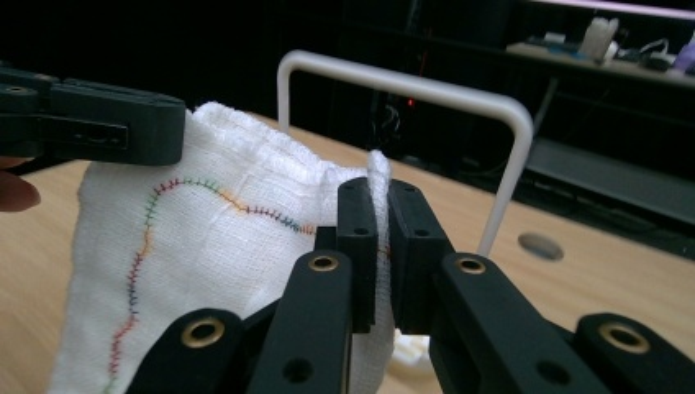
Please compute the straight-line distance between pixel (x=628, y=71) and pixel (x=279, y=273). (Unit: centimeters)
approx 116.8 cm
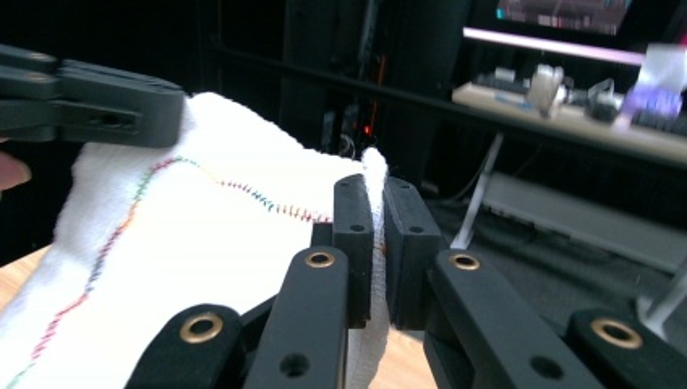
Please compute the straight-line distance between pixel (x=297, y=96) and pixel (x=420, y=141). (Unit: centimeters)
approx 55.4 cm
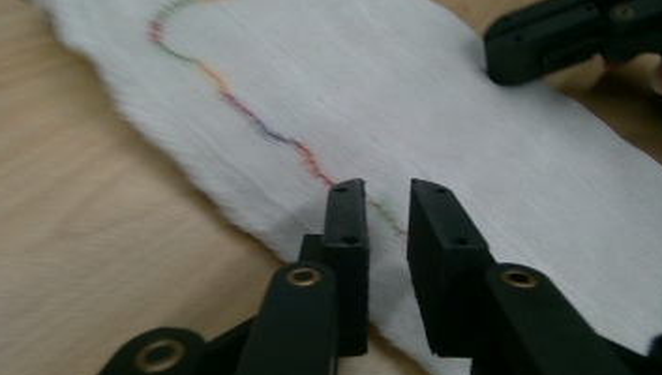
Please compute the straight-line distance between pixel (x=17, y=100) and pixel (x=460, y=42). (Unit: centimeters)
approx 16.4 cm
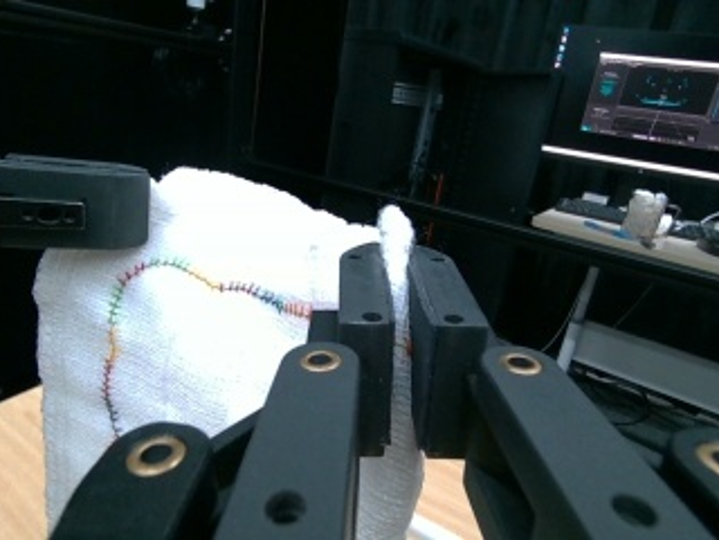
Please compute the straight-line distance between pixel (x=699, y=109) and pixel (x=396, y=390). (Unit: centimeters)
approx 156.4 cm
